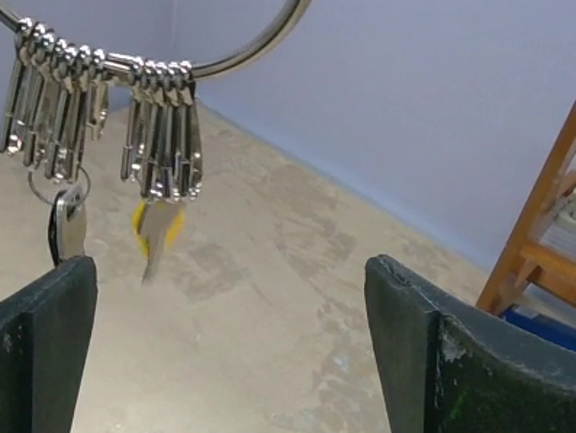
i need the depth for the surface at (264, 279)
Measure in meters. Around 0.63 m.
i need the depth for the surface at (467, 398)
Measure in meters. Around 0.09 m.
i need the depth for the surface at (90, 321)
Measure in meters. Around 0.14 m.
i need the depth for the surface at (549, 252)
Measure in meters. Around 0.47 m.
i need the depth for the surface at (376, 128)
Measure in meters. Around 0.77 m.
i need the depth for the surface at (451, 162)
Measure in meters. Around 0.72 m.
